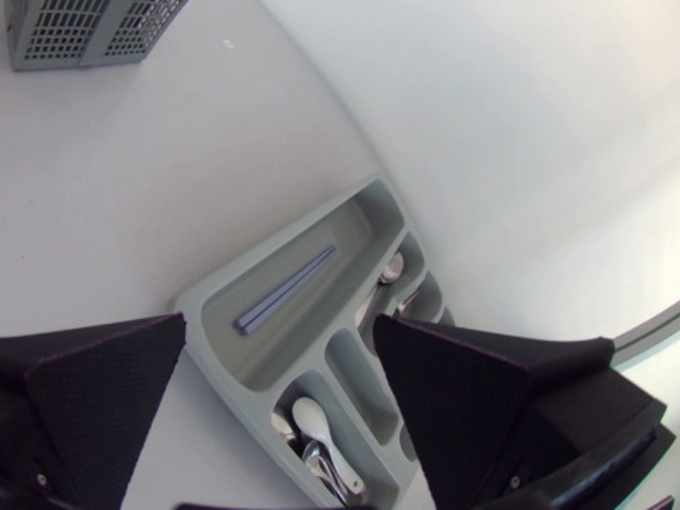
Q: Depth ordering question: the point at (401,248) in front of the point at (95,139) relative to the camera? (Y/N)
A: N
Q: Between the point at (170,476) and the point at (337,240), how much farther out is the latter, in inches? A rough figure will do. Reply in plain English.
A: Seen from the camera, the point at (337,240) lies further off than the point at (170,476) by about 10 inches.
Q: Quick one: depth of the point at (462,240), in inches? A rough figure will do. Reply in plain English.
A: Relative to the camera, the point at (462,240) sits at a depth of 27 inches.
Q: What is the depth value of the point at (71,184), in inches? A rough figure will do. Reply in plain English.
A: In camera coordinates, the point at (71,184) has a depth of 6 inches.
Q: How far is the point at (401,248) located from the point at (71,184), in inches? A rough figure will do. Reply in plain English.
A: The point at (401,248) and the point at (71,184) sit about 16 inches from each other.
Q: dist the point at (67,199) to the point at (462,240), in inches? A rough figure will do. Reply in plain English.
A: The actual distance between the point at (67,199) and the point at (462,240) is close to 28 inches.
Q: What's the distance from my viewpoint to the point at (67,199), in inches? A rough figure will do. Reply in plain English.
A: From the lens, the point at (67,199) is about 6 inches away.
